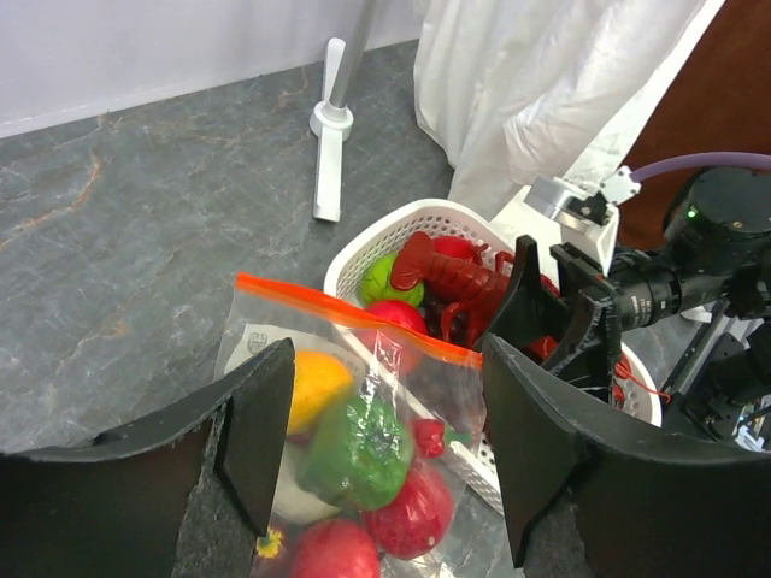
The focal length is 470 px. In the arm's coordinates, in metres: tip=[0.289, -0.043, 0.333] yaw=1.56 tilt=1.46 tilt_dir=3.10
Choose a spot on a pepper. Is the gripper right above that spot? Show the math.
Pepper: at (357, 460)
Where the gripper would land: (305, 483)
Offset right in the picture ≈ 0.032 m
Offset up in the picture ≈ 0.012 m
Picture right, in the arm's axes = (cos(yaw), sin(yaw)) = (cos(1.56), sin(1.56)) = (0.011, 1.000)
Picture up, in the arm's axes = (-sin(yaw), cos(yaw)) = (-1.000, 0.011)
Move = offset right * picture right + offset up * picture up = 0.032 * (0.011, 1.000) + 0.012 * (-1.000, 0.011) = (-0.012, 0.032) m
Target = tip + move = (0.289, -0.043) + (-0.012, 0.032) = (0.277, -0.011) m
Length of the move = sqrt((-0.012)^2 + 0.032^2) = 0.034 m
Lined up (within 0.02 m)? 0.034 >= 0.02, so no
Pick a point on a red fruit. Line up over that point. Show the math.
Red fruit: at (335, 548)
Where the gripper would land: (305, 483)
Offset right in the picture ≈ 0.029 m
Offset up in the picture ≈ -0.037 m
Picture right, in the arm's axes = (cos(yaw), sin(yaw)) = (cos(1.56), sin(1.56)) = (0.011, 1.000)
Picture up, in the arm's axes = (-sin(yaw), cos(yaw)) = (-1.000, 0.011)
Move = offset right * picture right + offset up * picture up = 0.029 * (0.011, 1.000) + (-0.037) * (-1.000, 0.011) = (0.037, 0.029) m
Target = tip + move = (0.289, -0.043) + (0.037, 0.029) = (0.326, -0.014) m
Length of the move = sqrt(0.037^2 + 0.029^2) = 0.047 m
Lined up before the move (within 0.02 m)? 0.047 >= 0.02, so no
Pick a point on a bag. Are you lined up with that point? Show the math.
Bag: at (387, 481)
Where the gripper would land: (305, 483)
Offset right in the picture ≈ 0.055 m
Offset up in the picture ≈ 0.002 m
Picture right, in the arm's axes = (cos(yaw), sin(yaw)) = (cos(1.56), sin(1.56)) = (0.011, 1.000)
Picture up, in the arm's axes = (-sin(yaw), cos(yaw)) = (-1.000, 0.011)
Move = offset right * picture right + offset up * picture up = 0.055 * (0.011, 1.000) + 0.002 * (-1.000, 0.011) = (-0.001, 0.055) m
Target = tip + move = (0.289, -0.043) + (-0.001, 0.055) = (0.288, 0.012) m
Length of the move = sqrt((-0.001)^2 + 0.055^2) = 0.055 m
Lined up (within 0.02 m)? 0.055 >= 0.02, so no
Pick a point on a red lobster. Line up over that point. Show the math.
Red lobster: at (475, 288)
Where the gripper would land: (305, 483)
Offset right in the picture ≈ 0.149 m
Offset up in the picture ≈ 0.192 m
Picture right, in the arm's axes = (cos(yaw), sin(yaw)) = (cos(1.56), sin(1.56)) = (0.011, 1.000)
Picture up, in the arm's axes = (-sin(yaw), cos(yaw)) = (-1.000, 0.011)
Move = offset right * picture right + offset up * picture up = 0.149 * (0.011, 1.000) + 0.192 * (-1.000, 0.011) = (-0.190, 0.151) m
Target = tip + move = (0.289, -0.043) + (-0.190, 0.151) = (0.099, 0.108) m
Length of the move = sqrt((-0.190)^2 + 0.151^2) = 0.243 m
Lined up before the move (within 0.02 m)? 0.243 >= 0.02, so no
